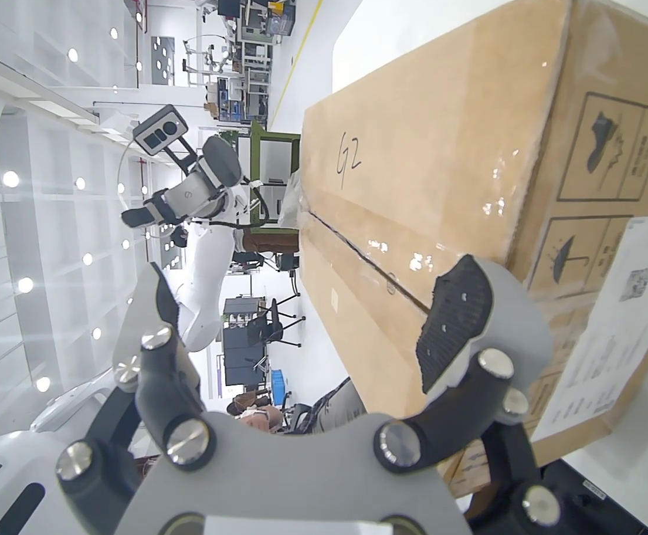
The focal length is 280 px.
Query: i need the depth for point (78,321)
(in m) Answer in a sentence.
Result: In this image, the depth of point (78,321) is roughly 4.618 m.
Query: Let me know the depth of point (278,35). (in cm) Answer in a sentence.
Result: Relative to the camera, point (278,35) sits at a depth of 424.1 cm.
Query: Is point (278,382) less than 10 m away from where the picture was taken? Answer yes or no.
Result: yes
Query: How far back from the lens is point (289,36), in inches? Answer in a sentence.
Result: The range from the camera to point (289,36) is 155.8 in.
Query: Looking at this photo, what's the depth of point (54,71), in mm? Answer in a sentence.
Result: From the lens, point (54,71) is about 3809 mm away.
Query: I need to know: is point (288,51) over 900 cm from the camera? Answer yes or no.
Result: no
